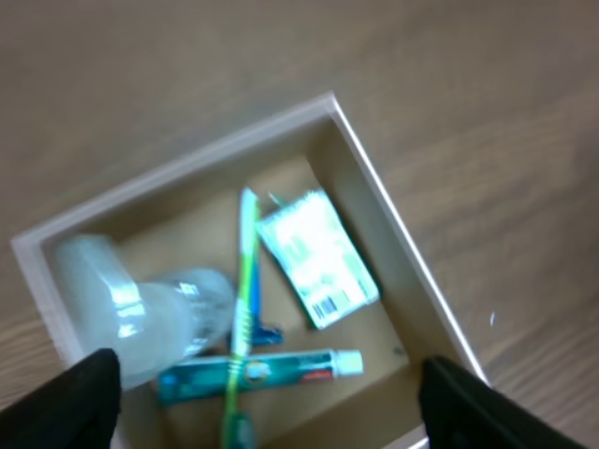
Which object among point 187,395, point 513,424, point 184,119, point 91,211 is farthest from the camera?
point 184,119

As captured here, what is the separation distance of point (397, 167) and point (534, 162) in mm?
122

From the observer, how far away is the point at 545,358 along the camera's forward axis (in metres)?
0.33

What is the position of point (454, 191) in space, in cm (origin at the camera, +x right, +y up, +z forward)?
(12.8, 2.7, 34.4)

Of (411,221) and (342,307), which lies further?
(411,221)

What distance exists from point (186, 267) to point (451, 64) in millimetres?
283

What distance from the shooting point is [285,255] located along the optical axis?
0.29 meters

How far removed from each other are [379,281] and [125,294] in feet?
0.64

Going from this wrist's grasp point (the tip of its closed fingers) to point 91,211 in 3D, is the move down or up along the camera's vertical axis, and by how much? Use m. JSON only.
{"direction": "up", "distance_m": 0.041}

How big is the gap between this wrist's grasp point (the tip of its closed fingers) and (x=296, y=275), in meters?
0.19

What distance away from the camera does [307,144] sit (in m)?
0.29

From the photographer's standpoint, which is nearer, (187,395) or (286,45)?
(187,395)

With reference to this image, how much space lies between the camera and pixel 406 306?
0.27 metres

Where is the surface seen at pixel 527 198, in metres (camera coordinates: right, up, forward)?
(0.191, 0.021, 0.351)

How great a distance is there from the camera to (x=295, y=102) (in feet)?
1.10

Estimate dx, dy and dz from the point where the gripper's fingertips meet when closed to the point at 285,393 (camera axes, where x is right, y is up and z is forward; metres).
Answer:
(-0.004, -0.091, 0.203)

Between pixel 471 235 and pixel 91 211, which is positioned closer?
pixel 91 211

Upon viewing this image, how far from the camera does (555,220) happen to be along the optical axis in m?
0.35

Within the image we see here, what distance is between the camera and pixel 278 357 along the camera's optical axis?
0.946 feet

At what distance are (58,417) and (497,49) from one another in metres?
0.42

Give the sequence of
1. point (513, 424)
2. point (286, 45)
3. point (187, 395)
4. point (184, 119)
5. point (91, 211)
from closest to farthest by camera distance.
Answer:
point (513, 424) → point (91, 211) → point (187, 395) → point (184, 119) → point (286, 45)

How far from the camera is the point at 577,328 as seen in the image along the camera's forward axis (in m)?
0.34

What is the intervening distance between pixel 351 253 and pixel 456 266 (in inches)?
3.92

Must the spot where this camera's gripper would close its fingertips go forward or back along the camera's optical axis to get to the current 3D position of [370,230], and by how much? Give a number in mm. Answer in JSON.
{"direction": "forward", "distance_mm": 177}

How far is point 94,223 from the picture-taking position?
0.733 feet

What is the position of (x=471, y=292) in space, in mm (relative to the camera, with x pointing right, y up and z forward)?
(137, -54, 333)

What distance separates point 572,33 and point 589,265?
0.690 feet
